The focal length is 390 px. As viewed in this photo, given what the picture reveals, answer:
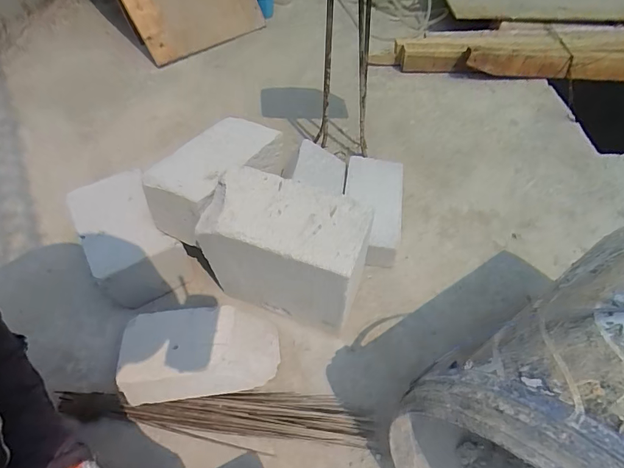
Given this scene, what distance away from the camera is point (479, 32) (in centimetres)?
101.9

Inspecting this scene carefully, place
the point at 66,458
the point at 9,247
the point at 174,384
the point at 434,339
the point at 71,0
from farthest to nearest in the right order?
1. the point at 71,0
2. the point at 9,247
3. the point at 434,339
4. the point at 174,384
5. the point at 66,458

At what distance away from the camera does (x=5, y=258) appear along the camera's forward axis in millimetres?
694

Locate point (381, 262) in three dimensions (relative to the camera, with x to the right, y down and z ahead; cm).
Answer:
(11.6, 4.8, 65.4)

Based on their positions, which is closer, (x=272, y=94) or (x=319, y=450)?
(x=319, y=450)

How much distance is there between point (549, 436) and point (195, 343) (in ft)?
1.292

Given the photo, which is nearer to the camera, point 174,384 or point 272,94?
point 174,384

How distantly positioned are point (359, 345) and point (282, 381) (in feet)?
0.410

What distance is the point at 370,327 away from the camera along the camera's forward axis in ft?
1.969

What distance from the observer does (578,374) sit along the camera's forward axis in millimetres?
283

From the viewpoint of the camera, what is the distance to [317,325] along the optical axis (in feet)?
1.937

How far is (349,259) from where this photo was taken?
41.9 centimetres

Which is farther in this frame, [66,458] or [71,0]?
[71,0]

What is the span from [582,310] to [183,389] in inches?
17.37

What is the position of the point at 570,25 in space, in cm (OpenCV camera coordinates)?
(66.6, -53.7, 101.5)

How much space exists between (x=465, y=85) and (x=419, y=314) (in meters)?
0.659

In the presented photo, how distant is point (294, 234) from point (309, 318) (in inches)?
7.36

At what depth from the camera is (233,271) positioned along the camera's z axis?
53.4cm

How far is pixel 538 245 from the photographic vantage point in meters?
0.688

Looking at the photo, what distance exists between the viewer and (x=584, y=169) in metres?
0.777

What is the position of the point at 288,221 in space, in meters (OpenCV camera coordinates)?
(-0.027, -0.014, 0.448)

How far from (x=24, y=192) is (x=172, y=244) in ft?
1.450

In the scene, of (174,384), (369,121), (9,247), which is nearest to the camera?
(174,384)
